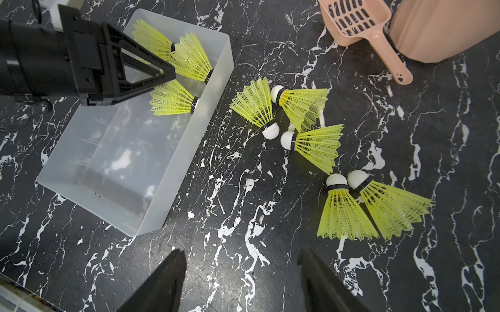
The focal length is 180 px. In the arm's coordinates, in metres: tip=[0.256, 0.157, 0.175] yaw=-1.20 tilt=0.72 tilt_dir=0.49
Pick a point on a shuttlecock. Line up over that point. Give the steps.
Shuttlecock: pixel (396, 208)
Going straight down, the gripper lands at: (254, 225)
Error right in the picture ≈ 0.166 m
Error up in the picture ≈ 0.024 m
Picture right, in the arm's axes = (cos(yaw), sin(yaw)) = (cos(-1.20), sin(-1.20)) = (0.362, -0.932)
Picture up, in the arm's axes = (-sin(yaw), cos(yaw)) = (0.932, 0.362)
Move = error right * picture right + error up * picture up = 0.166 * (0.362, -0.932) + 0.024 * (0.932, 0.362) = (0.082, -0.146) m
Goal = tip + move = (0.256, 0.157) + (0.082, -0.146) = (0.338, 0.011) m
Distance to move = sqrt(0.082^2 + (-0.146)^2) = 0.167 m
Lined up already (within 0.02 m)? 0.167 >= 0.02, so no
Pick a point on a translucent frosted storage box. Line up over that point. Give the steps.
Translucent frosted storage box: pixel (117, 165)
Going straight down, the gripper lands at: (254, 225)
Error right in the picture ≈ -0.231 m
Error up in the picture ≈ 0.085 m
Picture right, in the arm's axes = (cos(yaw), sin(yaw)) = (cos(-1.20), sin(-1.20)) = (0.362, -0.932)
Picture up, in the arm's axes = (-sin(yaw), cos(yaw)) = (0.932, 0.362)
Move = error right * picture right + error up * picture up = -0.231 * (0.362, -0.932) + 0.085 * (0.932, 0.362) = (-0.004, 0.246) m
Goal = tip + move = (0.256, 0.157) + (-0.004, 0.246) = (0.252, 0.403) m
Distance to move = sqrt((-0.004)^2 + 0.246^2) = 0.246 m
Lined up already (within 0.02 m)? 0.246 >= 0.02, so no
